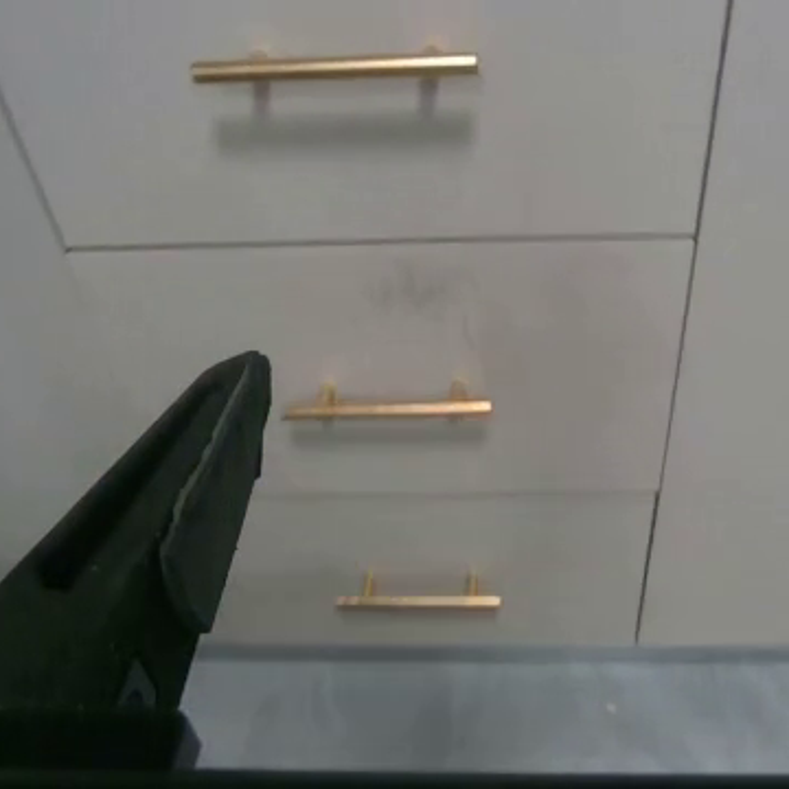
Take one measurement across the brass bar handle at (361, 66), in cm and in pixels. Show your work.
Physical size ≈ 15.7 cm
Edge pixels: (191, 70), (476, 64)
Size in pixels = √((476 - 191)² + (70 - 64)²) = 285 px
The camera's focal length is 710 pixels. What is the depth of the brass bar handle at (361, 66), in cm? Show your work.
Depth = focal length · physical size / size in pixels = 710 · 15.7 / 285 = 39.1 cm
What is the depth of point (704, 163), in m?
0.447
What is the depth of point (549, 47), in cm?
39.8
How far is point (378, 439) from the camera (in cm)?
58.7
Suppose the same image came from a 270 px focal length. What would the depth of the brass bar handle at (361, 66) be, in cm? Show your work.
Depth = focal length · physical size / size in pixels = 270 · 15.7 / 285 = 14.9 cm
